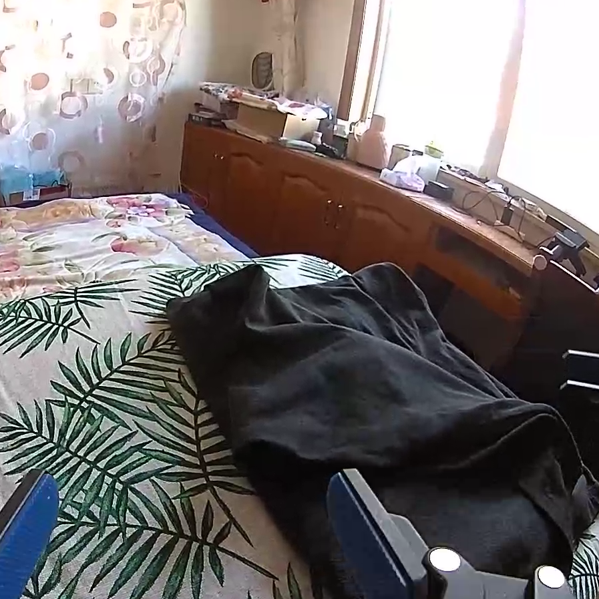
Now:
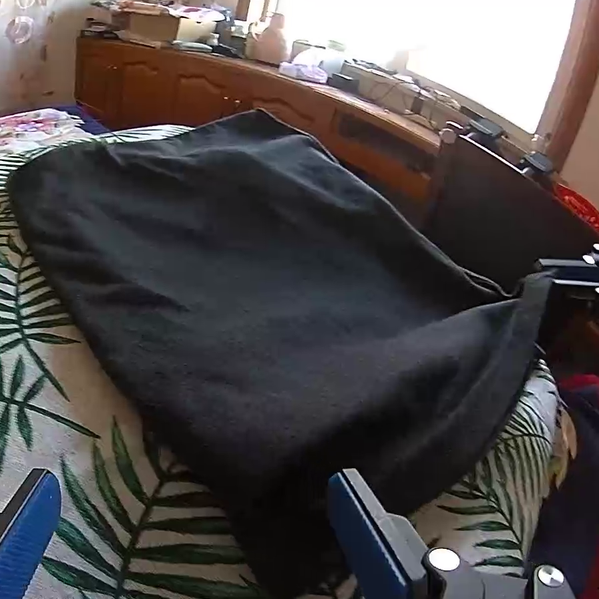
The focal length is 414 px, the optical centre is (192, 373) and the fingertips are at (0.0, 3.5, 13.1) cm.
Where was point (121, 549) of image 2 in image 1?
out of view
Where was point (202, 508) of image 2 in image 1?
out of view
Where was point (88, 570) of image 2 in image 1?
out of view
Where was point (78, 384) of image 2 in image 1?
[260, 533]
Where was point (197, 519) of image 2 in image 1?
out of view
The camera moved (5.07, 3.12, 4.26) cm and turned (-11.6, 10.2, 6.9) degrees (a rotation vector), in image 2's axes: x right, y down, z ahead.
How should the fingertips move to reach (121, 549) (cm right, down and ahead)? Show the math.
Same point in image 1: out of view, so can't triangulate
Depth: about 12.4 cm
Right of the camera: about -2.3 cm
Down from the camera: about 5.7 cm
From the fingertips = (right, down, depth) - fingertips = (-2.3, 5.7, 12.4) - (0.0, 3.5, 13.1) = (-2.3, 2.2, -0.7) cm
Is that point where the fingertips would close? no
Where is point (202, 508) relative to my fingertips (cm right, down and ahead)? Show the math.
Same point in image 1: out of view, so can't triangulate
Depth: about 13.8 cm
Right of the camera: about 0.3 cm
Down from the camera: about 4.7 cm
From the fingertips = (right, down, depth) - fingertips = (0.3, 4.7, 13.8) - (0.0, 3.5, 13.1) = (0.3, 1.2, 0.7) cm
Is that point where the fingertips would close? maybe
